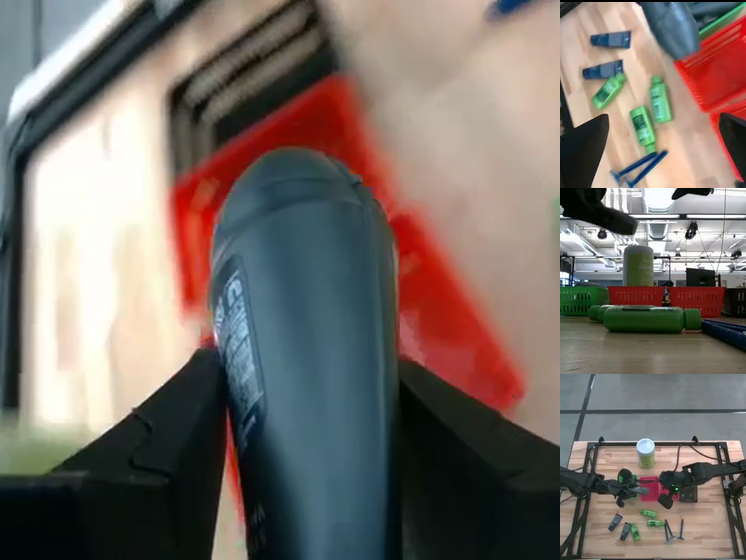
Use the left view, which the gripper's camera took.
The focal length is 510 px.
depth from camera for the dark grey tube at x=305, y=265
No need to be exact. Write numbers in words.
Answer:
eight centimetres
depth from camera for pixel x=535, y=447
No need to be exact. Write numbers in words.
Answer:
seven centimetres
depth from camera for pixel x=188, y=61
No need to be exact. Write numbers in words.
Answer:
fifty-three centimetres
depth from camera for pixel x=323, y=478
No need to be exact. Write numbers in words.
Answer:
seven centimetres
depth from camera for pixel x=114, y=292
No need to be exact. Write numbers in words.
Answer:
forty-six centimetres
